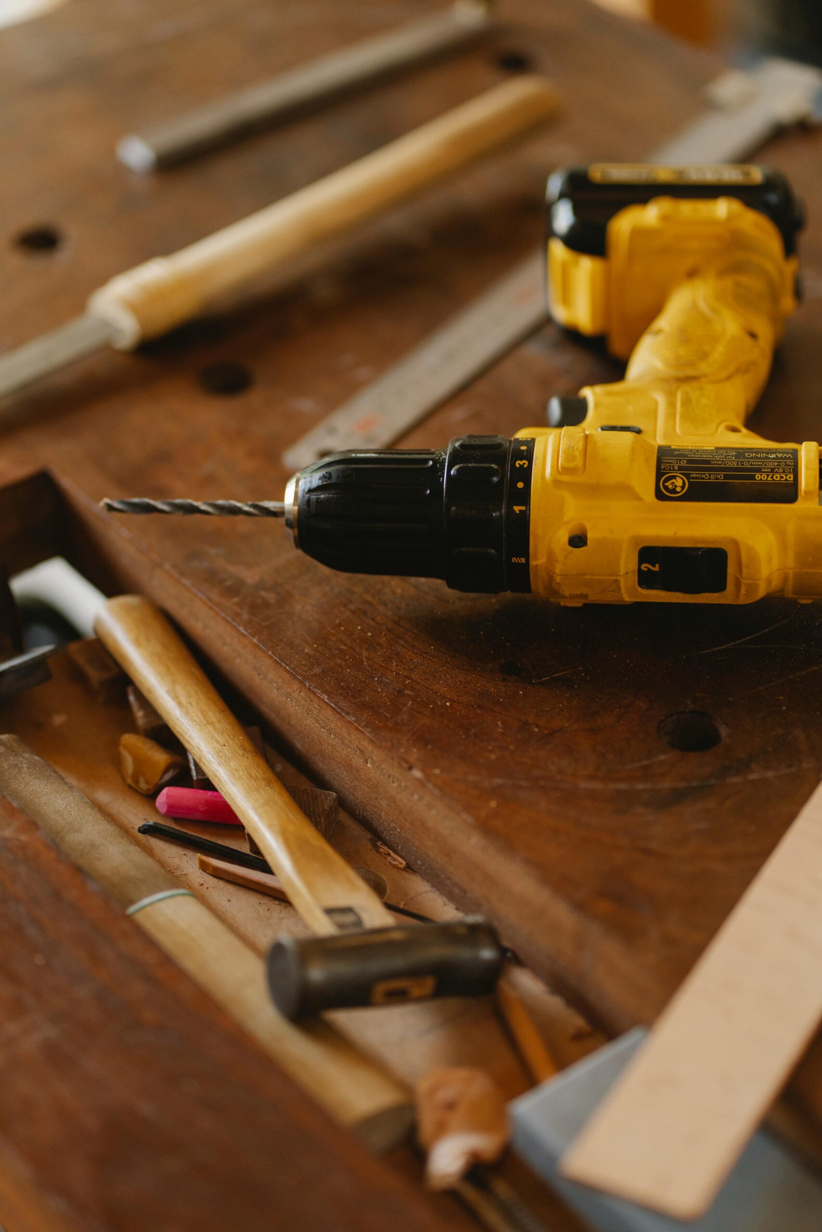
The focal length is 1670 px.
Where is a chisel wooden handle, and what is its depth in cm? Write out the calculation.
Location: (313, 213)
Edges: (106, 320), (550, 88)
Apparent span = √((550 - 106)² + (320 - 88)²) = 501 px
Physical span ≈ 22.2 cm
Distance = focal length × physical span / apparent span = 1670 × 22.2 / 501 = 74.0 cm
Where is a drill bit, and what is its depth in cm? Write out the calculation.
Location: (199, 506)
Edges: (100, 502), (285, 509)
Apparent span = √((285 - 100)² + (509 - 502)²) = 185 px
Physical span ≈ 6.5 cm
Distance = focal length × physical span / apparent span = 1670 × 6.5 / 185 = 58.7 cm
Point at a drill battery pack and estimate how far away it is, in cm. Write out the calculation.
Location: (653, 237)
Edges: (550, 276), (787, 180)
Apparent span = √((787 - 550)² + (276 - 180)²) = 256 px
Physical span ≈ 10.0 cm
Distance = focal length × physical span / apparent span = 1670 × 10.0 / 256 = 65.2 cm
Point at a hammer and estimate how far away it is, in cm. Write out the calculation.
Location: (298, 850)
Edges: (102, 606), (417, 998)
Apparent span = √((417 - 102)² + (998 - 606)²) = 503 px
Physical span ≈ 15.6 cm
Distance = focal length × physical span / apparent span = 1670 × 15.6 / 503 = 51.8 cm
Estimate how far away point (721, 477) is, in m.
0.537
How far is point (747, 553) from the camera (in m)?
0.537
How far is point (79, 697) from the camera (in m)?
0.620
